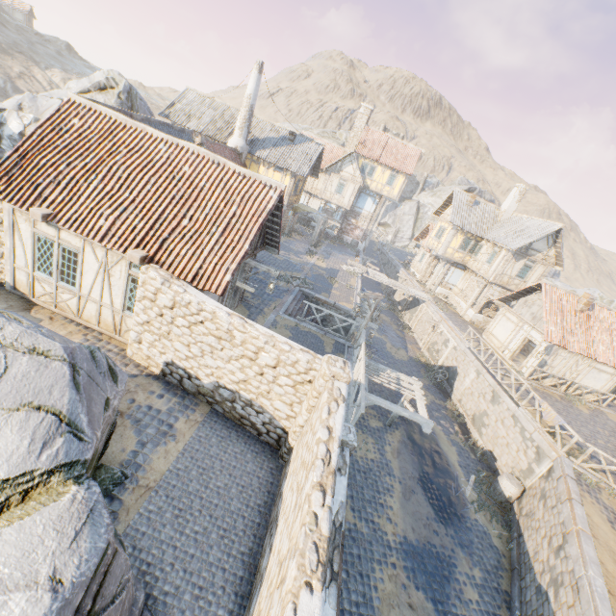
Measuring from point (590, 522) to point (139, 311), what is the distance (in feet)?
53.6

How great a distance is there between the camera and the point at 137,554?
5449 millimetres

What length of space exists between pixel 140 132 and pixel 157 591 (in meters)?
12.0

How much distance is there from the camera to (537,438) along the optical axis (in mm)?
14680

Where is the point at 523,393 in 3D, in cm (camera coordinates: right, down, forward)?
(1281, 507, 1834)

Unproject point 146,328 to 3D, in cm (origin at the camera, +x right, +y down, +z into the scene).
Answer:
(-460, 59, 879)

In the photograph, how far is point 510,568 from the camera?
38.4 feet

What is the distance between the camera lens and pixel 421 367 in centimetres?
2397

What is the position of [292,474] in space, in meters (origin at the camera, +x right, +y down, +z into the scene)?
(-0.33, 3.46, 6.42)

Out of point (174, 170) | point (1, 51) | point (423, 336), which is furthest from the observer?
point (1, 51)

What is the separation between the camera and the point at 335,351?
14312 millimetres

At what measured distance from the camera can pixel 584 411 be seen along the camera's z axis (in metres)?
19.5

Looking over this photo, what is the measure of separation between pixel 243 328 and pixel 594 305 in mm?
25202

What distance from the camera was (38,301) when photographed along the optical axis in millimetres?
9797

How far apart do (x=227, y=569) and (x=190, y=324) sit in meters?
5.34

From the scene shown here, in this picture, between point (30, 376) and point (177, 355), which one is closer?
point (30, 376)

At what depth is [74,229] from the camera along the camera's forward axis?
859 centimetres

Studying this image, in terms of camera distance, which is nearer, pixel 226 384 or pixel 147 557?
pixel 147 557

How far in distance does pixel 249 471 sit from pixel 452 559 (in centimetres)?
912

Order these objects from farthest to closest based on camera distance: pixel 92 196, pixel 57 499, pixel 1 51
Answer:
pixel 1 51
pixel 92 196
pixel 57 499

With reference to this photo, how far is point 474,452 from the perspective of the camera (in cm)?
1706

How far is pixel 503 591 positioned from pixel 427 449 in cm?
578

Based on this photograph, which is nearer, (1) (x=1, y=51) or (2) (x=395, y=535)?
(2) (x=395, y=535)
